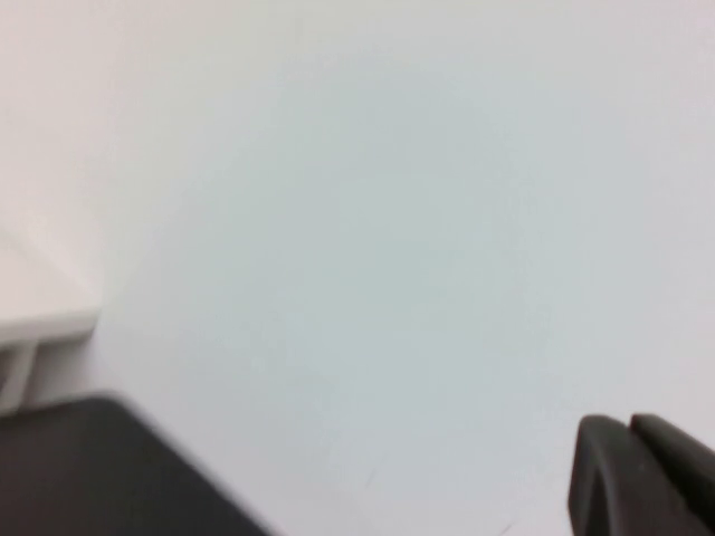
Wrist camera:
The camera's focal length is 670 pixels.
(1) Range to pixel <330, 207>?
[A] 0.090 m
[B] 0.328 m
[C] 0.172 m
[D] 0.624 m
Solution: D
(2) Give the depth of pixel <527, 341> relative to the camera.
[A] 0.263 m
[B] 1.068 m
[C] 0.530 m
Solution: C
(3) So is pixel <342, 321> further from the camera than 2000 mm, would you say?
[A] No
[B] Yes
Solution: A
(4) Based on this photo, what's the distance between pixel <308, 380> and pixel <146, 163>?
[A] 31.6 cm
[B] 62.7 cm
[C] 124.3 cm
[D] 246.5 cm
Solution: A
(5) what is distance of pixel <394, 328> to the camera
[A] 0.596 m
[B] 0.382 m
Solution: A
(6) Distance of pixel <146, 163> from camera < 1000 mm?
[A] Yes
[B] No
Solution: A
